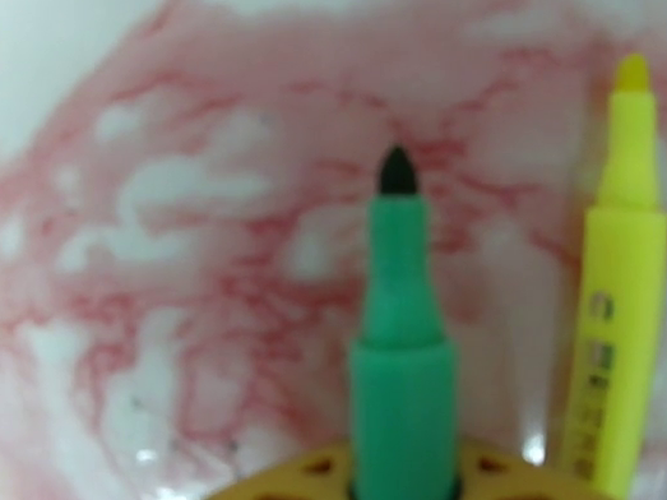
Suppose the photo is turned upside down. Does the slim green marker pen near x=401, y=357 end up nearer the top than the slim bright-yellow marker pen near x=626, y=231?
yes

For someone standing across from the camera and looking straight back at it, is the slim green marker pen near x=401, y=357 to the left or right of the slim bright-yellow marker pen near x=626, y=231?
right

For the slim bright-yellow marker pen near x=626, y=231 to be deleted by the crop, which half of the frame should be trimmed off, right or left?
right

